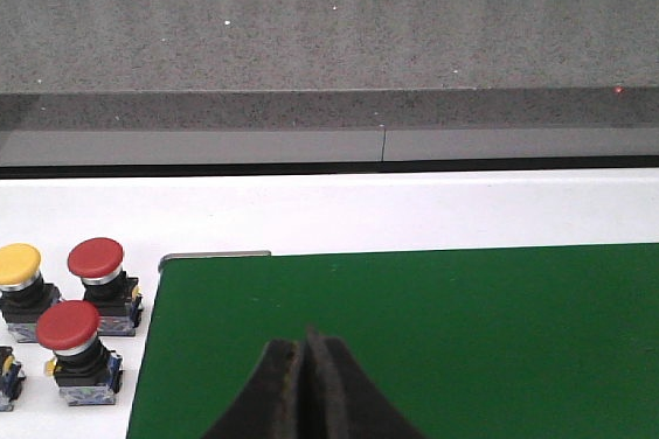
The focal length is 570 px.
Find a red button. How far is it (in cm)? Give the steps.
Pixel: (68, 323)
Edges: (37, 325), (98, 325)
Span in pixels = 98 - 37 = 61 px
Physical span ≈ 3.6 cm
Distance = focal length · physical span / span in pixels = 570 · 3.6 / 61 = 33.6 cm
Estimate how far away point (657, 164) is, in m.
0.58
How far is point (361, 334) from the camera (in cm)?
35.2
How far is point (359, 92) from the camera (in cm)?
51.9
